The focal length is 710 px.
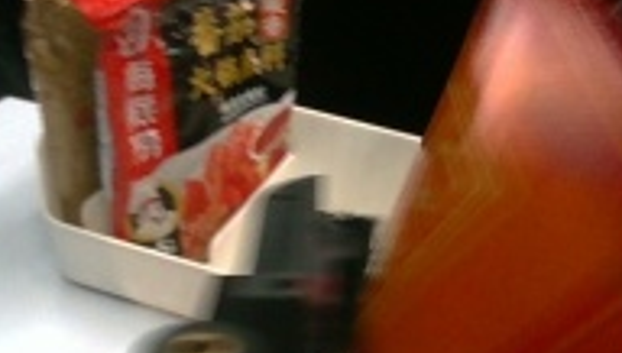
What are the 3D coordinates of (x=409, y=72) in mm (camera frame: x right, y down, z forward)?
(100, -104, 721)

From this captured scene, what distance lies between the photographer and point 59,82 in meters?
0.386

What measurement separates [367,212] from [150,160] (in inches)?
6.17

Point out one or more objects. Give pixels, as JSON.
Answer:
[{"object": "blurred bag", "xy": [539, 231]}]

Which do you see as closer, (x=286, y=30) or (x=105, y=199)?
(x=105, y=199)

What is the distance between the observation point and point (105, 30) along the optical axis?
338 millimetres

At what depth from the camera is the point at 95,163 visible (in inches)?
16.01

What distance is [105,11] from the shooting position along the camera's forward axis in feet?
1.096

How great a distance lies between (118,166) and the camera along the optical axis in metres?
0.388

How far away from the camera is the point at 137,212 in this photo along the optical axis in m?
0.404

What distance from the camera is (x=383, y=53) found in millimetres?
731

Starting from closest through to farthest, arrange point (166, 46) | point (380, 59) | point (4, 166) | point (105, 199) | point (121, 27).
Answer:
1. point (121, 27)
2. point (166, 46)
3. point (105, 199)
4. point (4, 166)
5. point (380, 59)

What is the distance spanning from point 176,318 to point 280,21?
7.42 inches

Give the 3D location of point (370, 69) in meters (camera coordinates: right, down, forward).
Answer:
(0.063, -0.111, 0.744)

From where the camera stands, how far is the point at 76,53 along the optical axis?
37.6 centimetres

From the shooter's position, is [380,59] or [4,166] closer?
[4,166]

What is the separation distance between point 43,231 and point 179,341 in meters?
0.433

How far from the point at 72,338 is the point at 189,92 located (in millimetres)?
153
